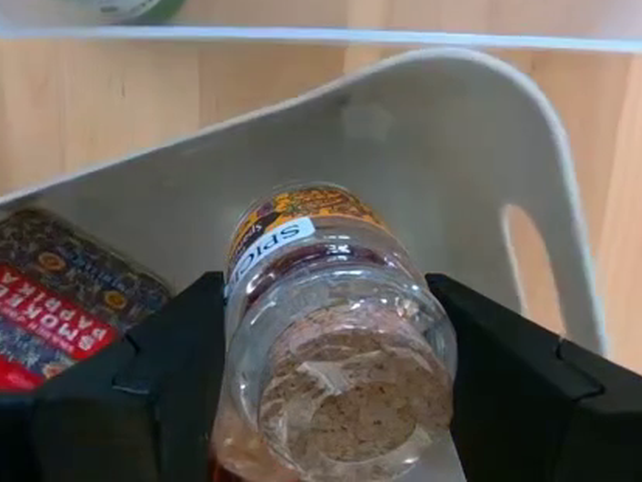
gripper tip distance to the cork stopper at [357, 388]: 3.6 cm
